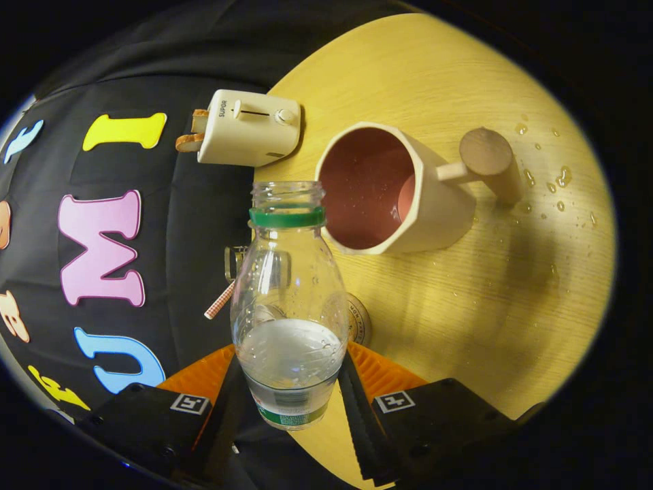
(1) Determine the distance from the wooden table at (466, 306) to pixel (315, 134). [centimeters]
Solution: 34.7 centimeters
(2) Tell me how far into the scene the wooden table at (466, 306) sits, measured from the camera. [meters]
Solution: 0.147 meters
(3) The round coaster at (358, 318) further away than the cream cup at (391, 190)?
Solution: yes
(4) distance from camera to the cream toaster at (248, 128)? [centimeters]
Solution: 27.3 centimeters
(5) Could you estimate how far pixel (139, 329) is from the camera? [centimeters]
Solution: 41.8 centimeters
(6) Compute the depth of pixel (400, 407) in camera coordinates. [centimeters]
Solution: 5.8 centimeters
